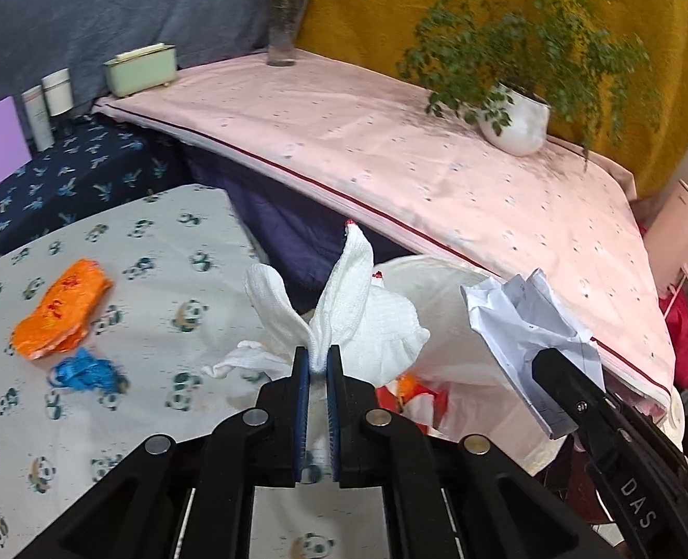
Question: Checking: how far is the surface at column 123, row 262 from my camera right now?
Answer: 29.9 cm

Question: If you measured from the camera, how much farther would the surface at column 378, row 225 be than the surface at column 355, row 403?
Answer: 29.5 cm

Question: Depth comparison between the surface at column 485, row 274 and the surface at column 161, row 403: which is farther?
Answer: the surface at column 485, row 274

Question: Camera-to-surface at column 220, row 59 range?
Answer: 87.7 cm

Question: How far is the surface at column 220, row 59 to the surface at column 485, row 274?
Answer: 111.4 cm

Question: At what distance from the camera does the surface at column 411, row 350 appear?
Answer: 14.3 cm

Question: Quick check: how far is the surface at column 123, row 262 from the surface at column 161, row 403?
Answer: 18.0 cm

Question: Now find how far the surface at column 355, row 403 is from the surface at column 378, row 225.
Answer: 31.4 cm

